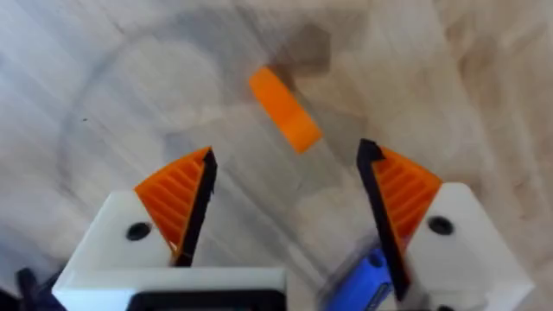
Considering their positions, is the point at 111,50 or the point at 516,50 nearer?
the point at 111,50

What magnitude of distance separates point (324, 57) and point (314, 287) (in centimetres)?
26.3

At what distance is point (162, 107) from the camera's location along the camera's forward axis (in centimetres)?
26.6

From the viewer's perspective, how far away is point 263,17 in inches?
10.13

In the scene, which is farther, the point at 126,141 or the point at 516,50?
the point at 516,50

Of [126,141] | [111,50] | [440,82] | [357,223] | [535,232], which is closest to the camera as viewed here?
[111,50]

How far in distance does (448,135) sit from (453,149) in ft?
0.063

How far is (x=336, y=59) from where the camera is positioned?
282mm

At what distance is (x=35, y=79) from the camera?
240mm

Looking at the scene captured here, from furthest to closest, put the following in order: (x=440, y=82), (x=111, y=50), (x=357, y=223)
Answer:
1. (x=357, y=223)
2. (x=440, y=82)
3. (x=111, y=50)

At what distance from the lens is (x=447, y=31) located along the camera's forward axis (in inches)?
11.58

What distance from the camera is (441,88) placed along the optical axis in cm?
31.5

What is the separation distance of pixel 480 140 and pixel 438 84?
0.307 feet

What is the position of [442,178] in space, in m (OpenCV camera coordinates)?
(0.185, 0.031, 0.359)

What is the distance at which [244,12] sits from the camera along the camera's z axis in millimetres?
253

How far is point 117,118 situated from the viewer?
0.262 meters

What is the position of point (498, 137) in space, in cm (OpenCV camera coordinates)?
(24.4, -1.5, 35.4)

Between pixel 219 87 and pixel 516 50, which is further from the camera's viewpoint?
pixel 516 50

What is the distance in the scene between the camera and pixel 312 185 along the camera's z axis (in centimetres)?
32.5

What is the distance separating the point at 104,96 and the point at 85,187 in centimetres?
8.4

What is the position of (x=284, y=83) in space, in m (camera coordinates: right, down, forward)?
(0.004, -0.060, 0.280)

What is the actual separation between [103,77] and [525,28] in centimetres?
39.0

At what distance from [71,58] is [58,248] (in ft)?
0.568
